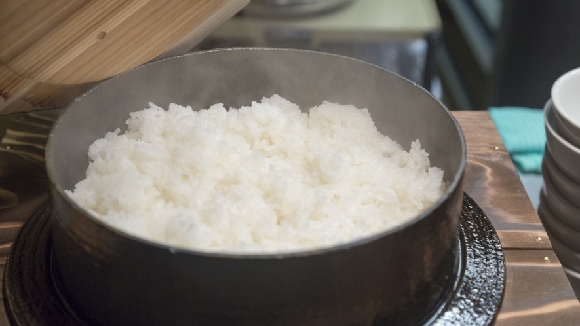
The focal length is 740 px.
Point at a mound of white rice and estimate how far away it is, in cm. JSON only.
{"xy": [255, 179], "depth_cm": 54.8}
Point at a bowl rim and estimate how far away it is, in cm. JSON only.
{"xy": [261, 256], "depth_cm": 43.1}
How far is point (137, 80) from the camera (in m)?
0.60
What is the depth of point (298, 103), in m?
0.67
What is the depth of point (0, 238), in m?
0.58
